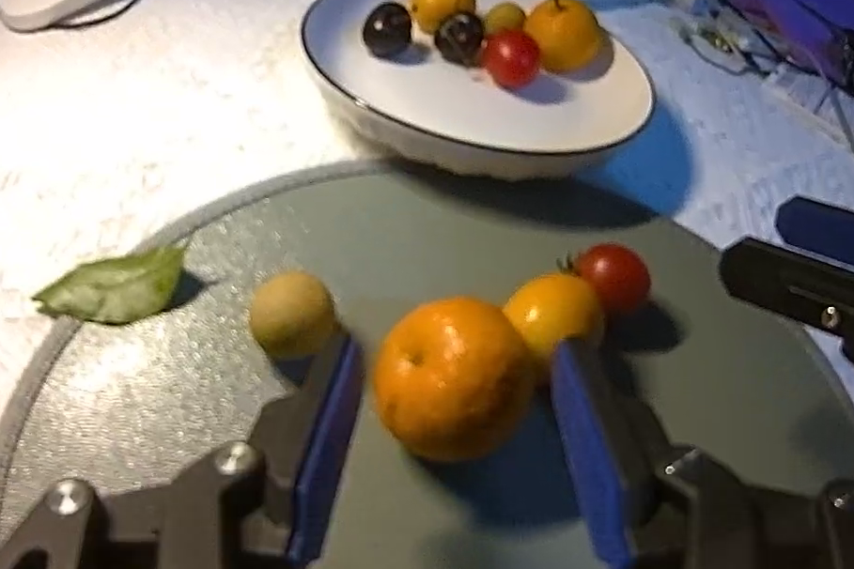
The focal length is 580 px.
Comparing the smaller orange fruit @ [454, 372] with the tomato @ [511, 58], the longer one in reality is the smaller orange fruit.
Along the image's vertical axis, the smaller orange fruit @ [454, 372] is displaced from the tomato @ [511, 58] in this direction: down.
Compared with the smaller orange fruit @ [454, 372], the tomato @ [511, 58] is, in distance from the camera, farther.
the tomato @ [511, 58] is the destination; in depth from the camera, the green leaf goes farther
